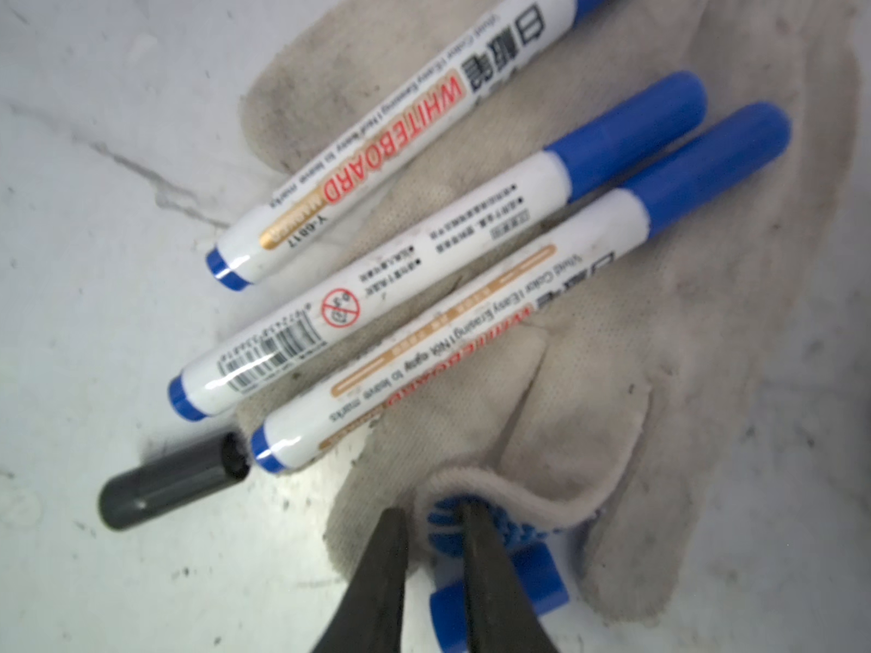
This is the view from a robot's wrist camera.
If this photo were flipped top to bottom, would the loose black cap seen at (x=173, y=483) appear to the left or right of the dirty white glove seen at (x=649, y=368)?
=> Left
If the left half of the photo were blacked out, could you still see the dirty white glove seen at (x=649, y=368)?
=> Yes
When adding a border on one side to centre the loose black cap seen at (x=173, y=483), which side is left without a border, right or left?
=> Right
